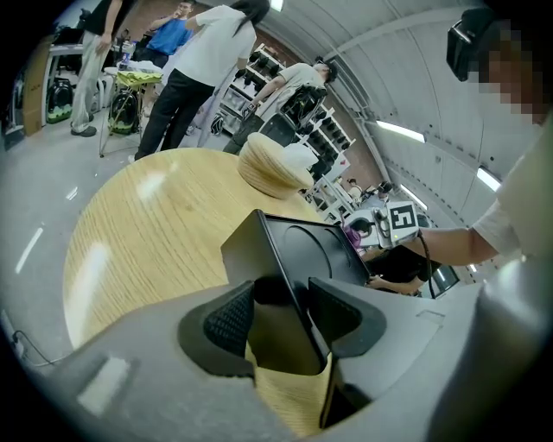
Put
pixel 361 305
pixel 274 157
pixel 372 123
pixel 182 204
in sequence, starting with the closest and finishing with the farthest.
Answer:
pixel 361 305 < pixel 182 204 < pixel 274 157 < pixel 372 123

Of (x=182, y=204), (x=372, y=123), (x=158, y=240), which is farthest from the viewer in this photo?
(x=372, y=123)

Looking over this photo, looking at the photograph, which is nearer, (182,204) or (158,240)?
(158,240)

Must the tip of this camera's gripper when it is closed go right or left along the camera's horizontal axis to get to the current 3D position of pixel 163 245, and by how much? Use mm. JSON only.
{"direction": "left", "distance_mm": 133}

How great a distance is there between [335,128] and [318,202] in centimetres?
227.3

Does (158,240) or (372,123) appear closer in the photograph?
(158,240)

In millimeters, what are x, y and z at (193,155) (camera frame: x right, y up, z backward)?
(-170, 129, -217)

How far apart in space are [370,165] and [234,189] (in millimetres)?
5883

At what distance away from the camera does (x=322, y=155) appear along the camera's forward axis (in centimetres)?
305.7

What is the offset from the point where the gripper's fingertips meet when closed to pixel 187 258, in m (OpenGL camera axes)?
(-0.111, 0.011, -0.017)

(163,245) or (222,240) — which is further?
(222,240)

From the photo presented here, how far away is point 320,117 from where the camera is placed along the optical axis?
8.542 feet

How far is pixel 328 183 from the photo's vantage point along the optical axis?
6.897ft

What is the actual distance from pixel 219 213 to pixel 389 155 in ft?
19.23

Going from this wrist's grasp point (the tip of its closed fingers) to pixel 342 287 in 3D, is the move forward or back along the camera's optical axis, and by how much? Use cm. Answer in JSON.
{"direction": "back", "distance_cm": 3.6}

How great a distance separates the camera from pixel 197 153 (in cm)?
23.0

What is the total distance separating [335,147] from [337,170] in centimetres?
78.5

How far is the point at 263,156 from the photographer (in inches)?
9.96

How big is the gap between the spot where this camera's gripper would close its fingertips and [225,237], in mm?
113

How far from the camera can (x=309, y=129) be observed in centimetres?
281.1

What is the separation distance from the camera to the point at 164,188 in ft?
0.47

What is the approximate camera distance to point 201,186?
19.5 centimetres

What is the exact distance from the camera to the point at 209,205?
7.41 inches

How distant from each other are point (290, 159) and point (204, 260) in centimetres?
28.4

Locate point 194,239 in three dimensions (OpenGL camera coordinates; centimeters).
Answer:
(-10.4, -2.4, -14.6)

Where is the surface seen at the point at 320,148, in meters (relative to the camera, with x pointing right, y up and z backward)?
(1.137, 1.963, -3.176)

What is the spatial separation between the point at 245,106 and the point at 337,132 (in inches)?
92.08
